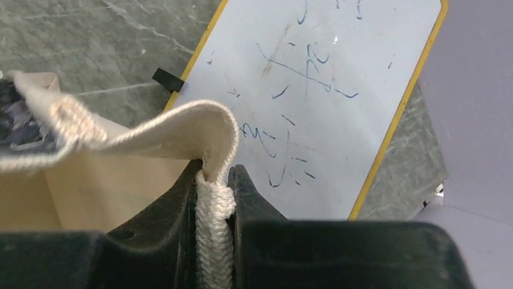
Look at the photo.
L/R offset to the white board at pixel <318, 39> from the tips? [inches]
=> 3.4 inches to the right
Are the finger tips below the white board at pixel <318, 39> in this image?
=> yes
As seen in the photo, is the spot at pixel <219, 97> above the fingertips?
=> yes
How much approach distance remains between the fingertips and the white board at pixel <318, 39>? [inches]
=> 8.3 inches
